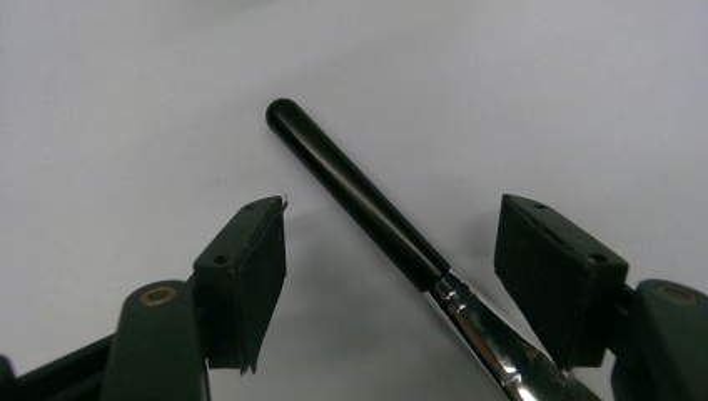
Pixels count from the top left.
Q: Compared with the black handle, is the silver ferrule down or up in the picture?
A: Down.
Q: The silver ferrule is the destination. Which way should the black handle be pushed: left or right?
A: Right.
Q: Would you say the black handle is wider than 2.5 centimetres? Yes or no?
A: No.
